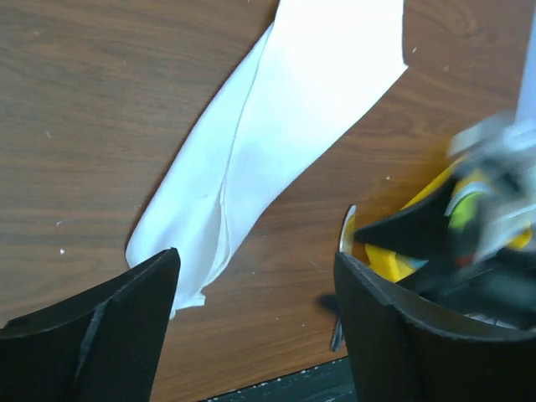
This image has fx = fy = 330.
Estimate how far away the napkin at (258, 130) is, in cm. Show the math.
True size ≈ 14.0 cm
Edge pixels: (217, 94), (304, 169)
Apparent size = √((304 − 217)² + (169 − 94)²) = 115 px
Distance from the camera = focal length × true size / apparent size = 330 × 14.0 / 115 = 40.2 cm
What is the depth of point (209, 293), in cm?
37.5
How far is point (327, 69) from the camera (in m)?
0.410
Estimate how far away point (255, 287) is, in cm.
40.7
